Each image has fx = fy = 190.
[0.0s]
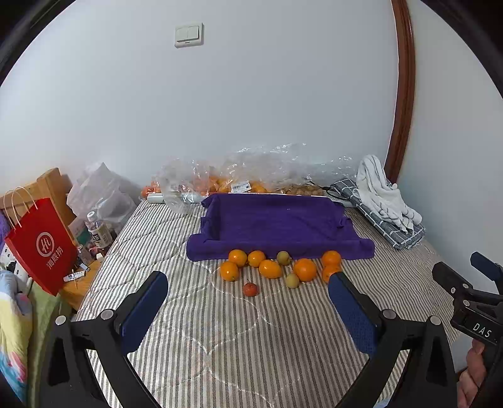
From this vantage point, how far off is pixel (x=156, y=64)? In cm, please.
about 40.5 cm
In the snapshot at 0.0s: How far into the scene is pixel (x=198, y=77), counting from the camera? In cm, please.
about 45.9 cm
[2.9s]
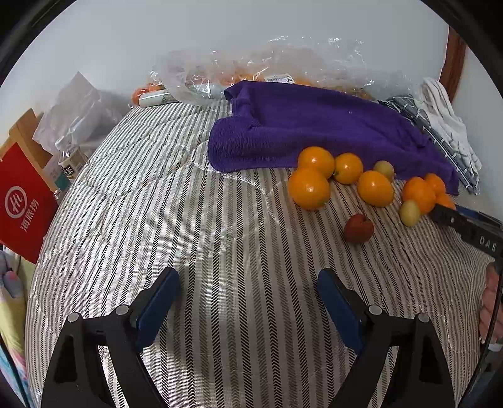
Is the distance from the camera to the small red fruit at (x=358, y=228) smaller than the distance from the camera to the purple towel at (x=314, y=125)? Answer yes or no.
yes
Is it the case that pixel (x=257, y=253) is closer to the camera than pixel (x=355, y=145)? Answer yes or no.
yes
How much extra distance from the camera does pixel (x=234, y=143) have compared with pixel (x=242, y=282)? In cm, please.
about 4.1 cm
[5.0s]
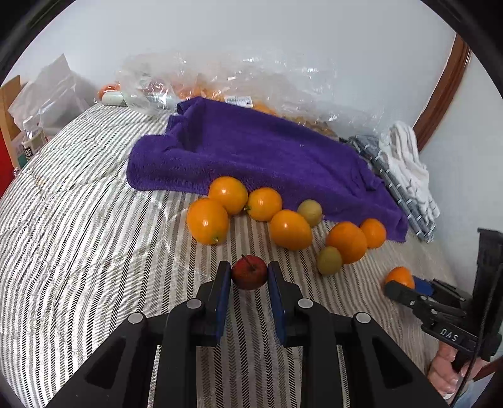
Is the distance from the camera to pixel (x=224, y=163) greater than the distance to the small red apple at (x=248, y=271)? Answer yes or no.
yes
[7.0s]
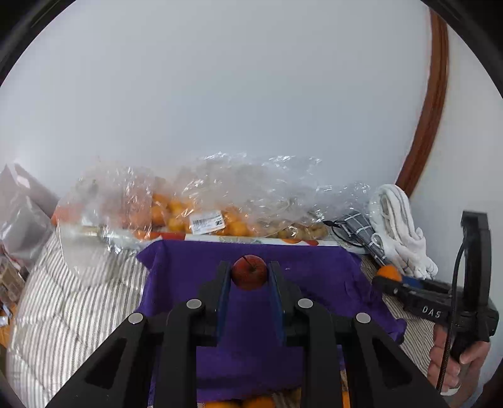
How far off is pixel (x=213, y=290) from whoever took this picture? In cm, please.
about 8.7 cm
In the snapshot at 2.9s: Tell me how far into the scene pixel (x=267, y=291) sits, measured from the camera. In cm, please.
about 11.2 cm
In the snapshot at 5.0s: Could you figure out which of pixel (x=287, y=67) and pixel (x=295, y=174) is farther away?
pixel (x=287, y=67)
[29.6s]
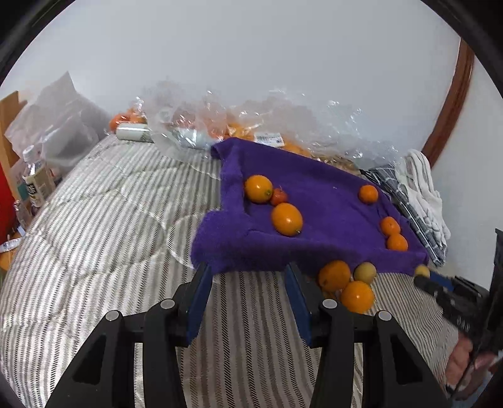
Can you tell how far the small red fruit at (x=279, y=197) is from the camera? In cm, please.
about 23.2 cm
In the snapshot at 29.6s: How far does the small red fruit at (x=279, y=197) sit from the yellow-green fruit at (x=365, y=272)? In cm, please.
about 13.5 cm
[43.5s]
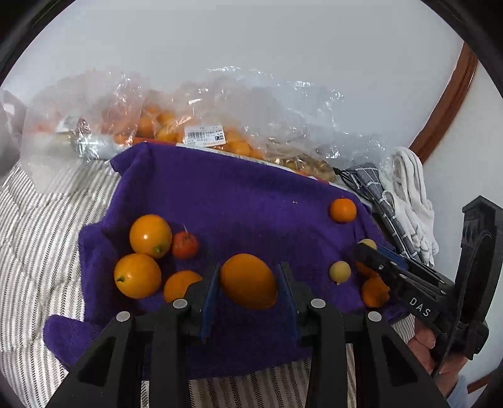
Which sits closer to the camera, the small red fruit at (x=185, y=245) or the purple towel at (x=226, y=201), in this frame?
the small red fruit
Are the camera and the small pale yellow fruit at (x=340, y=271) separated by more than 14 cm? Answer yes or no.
yes
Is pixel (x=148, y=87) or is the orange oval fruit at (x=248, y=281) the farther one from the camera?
pixel (x=148, y=87)
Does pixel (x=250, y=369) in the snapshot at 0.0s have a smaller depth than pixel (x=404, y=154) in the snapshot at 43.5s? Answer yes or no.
yes
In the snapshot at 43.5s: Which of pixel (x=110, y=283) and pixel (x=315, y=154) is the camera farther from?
pixel (x=315, y=154)
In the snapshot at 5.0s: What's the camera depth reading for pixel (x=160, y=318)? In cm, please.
about 6.9 cm
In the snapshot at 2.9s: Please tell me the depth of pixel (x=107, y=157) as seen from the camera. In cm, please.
about 20.5 cm
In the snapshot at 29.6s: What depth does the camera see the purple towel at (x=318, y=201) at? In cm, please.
about 28.5 cm
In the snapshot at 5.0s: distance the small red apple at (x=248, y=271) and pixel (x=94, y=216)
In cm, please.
about 13.7 cm
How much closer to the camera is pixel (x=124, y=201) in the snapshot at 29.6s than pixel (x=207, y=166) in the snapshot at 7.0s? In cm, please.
17.0 cm
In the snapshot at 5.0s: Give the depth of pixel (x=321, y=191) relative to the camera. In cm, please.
about 18.8 cm
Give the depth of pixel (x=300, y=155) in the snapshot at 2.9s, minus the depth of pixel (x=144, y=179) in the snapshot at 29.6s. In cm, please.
-5.2 cm
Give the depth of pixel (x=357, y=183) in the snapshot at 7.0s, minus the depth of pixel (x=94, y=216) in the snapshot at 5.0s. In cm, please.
29.0 cm
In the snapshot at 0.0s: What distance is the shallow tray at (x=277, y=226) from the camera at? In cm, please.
about 46.1 cm
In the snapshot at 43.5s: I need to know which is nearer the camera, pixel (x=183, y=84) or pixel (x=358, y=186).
pixel (x=183, y=84)
